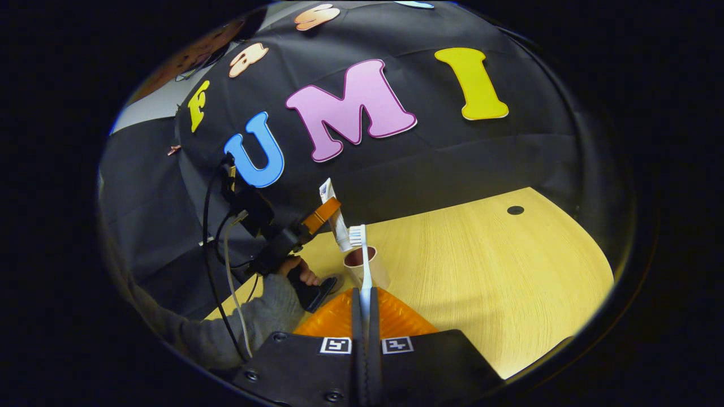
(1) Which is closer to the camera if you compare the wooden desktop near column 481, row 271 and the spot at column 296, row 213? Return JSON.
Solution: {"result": "wooden desktop near column 481, row 271"}
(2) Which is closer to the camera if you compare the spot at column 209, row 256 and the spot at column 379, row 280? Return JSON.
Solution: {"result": "spot at column 379, row 280"}
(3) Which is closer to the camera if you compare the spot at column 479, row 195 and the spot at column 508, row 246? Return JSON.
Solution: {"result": "spot at column 508, row 246"}
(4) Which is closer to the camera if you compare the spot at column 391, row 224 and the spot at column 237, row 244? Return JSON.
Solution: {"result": "spot at column 391, row 224"}
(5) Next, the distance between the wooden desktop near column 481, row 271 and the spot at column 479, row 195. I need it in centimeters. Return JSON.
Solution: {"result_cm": 34.9}
